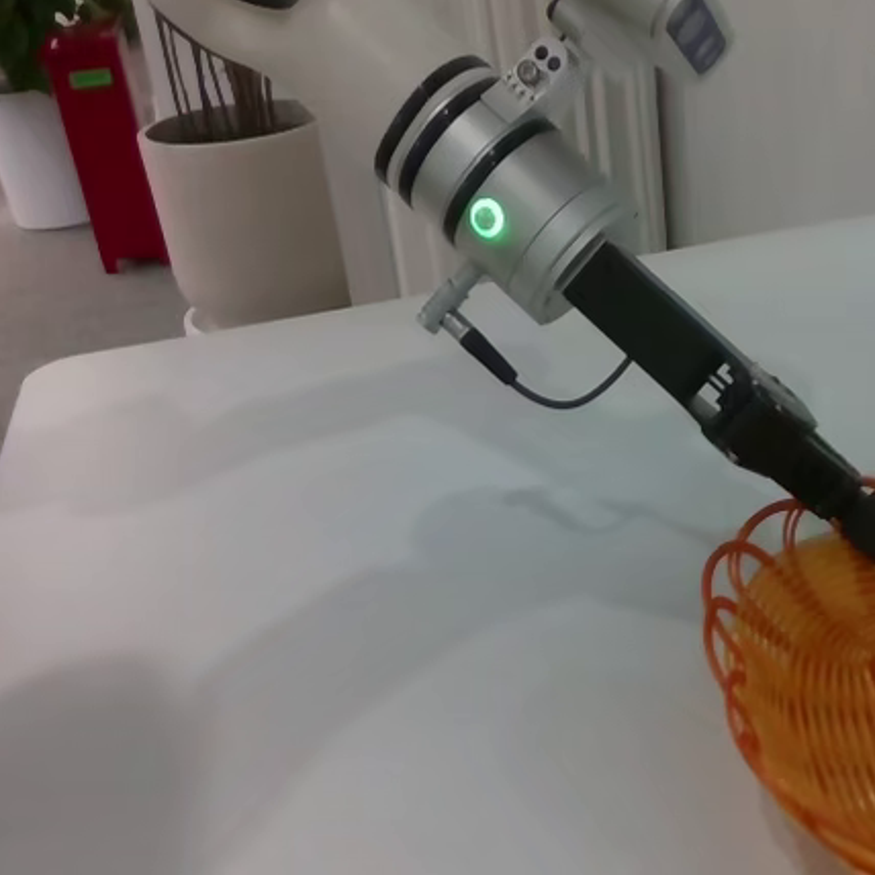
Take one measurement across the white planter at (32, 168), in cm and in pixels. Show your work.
True size ≈ 37.2 cm
Edge pixels: (10, 95), (51, 228)
Size in pixels = sqrt((51 - 10)^2 + (228 - 95)^2) = 139 px
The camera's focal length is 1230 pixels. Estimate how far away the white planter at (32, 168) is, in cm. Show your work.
Distance from the camera = focal length * true size / size in pixels = 1230 * 37.2 / 139 = 329.2 cm
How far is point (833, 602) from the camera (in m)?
0.41
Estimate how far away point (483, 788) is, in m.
0.38
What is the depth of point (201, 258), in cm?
218.8
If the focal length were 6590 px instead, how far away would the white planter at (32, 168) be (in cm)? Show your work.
Distance from the camera = focal length * true size / size in pixels = 6590 * 37.2 / 139 = 1763.7 cm
